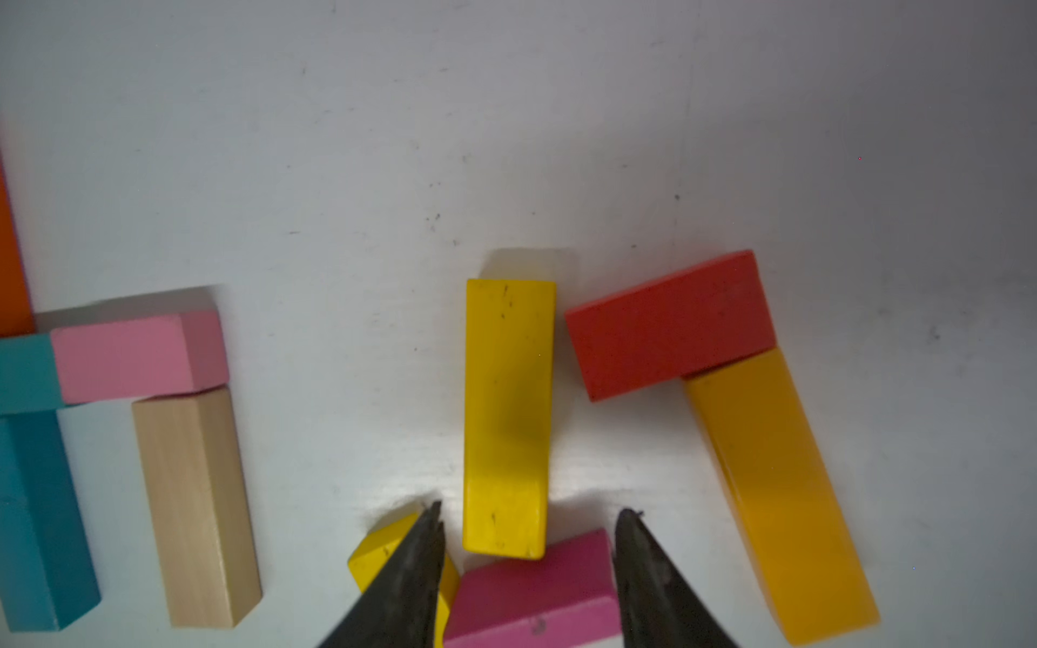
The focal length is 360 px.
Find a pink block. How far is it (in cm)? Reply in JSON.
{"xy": [153, 356], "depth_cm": 13.8}
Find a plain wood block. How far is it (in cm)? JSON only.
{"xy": [185, 426], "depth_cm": 14.1}
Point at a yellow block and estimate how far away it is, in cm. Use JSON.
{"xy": [743, 399], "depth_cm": 11.5}
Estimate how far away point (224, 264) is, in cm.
14.6
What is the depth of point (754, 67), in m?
0.12
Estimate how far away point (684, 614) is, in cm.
6.4
